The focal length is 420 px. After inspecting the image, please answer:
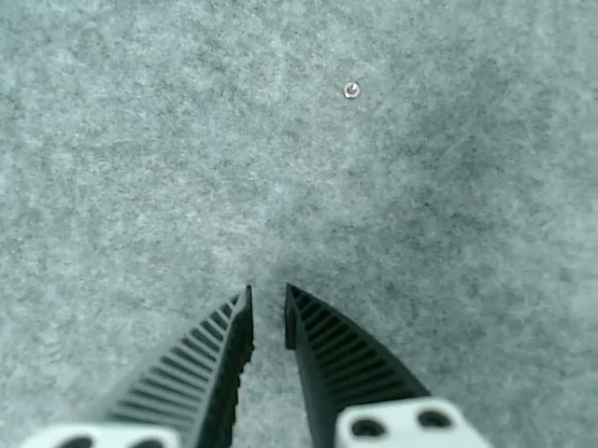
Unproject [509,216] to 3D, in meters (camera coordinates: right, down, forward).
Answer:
(0.076, -0.003, 0.152)

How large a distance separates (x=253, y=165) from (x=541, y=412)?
13.7 centimetres

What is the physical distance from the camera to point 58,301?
0.14 metres

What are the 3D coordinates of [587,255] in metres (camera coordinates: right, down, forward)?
(0.107, 0.012, 0.156)

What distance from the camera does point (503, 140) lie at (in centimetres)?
15.2

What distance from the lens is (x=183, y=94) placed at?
0.470 feet

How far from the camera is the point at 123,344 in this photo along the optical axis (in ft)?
0.47

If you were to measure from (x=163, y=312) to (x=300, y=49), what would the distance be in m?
0.10

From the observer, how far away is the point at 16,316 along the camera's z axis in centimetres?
13.9

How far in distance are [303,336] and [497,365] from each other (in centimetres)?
8.7

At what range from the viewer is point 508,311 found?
0.15m

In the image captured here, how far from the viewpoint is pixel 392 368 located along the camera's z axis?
9.3 centimetres

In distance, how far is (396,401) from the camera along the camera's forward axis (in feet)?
0.27

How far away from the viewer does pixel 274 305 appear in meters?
0.14

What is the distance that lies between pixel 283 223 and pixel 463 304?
2.78 inches

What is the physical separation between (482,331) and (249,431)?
89mm

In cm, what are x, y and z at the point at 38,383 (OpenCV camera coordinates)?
(-8.5, 5.3, 13.9)

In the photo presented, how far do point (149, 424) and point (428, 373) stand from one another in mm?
105
